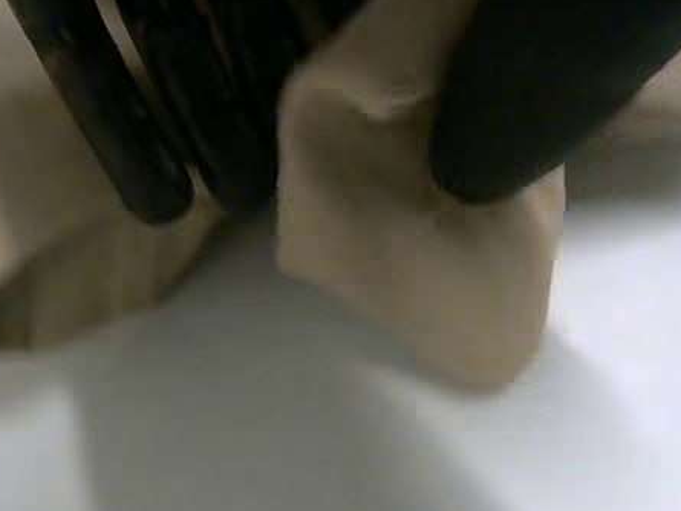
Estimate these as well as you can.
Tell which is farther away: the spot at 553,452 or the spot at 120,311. the spot at 120,311
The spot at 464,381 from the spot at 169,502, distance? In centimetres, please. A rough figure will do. 6 cm
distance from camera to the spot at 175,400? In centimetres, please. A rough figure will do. 13 cm
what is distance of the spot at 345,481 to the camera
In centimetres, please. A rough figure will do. 12 cm
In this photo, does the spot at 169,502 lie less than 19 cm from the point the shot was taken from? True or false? true
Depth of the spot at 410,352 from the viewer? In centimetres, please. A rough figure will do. 13 cm
